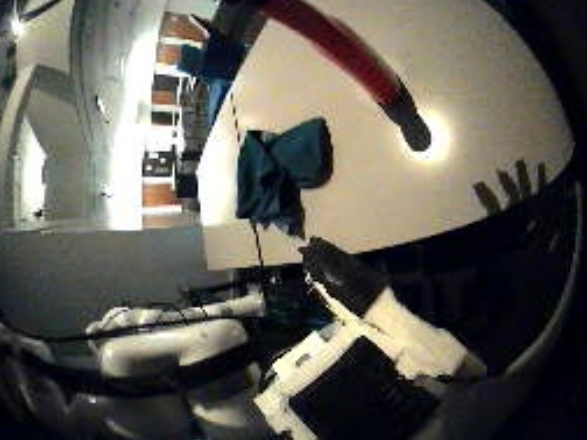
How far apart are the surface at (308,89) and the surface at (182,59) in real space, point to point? 2962 millimeters.
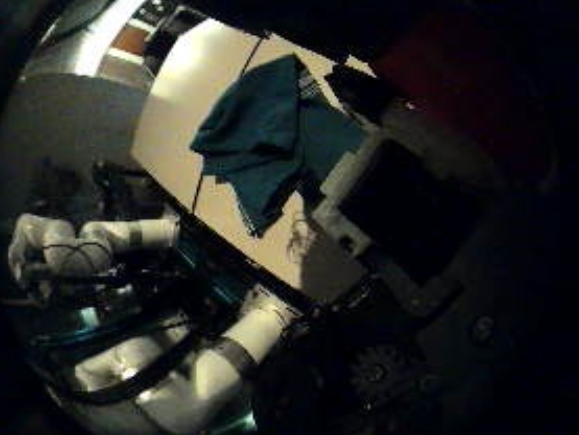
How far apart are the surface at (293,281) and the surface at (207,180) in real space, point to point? 297 millimeters.
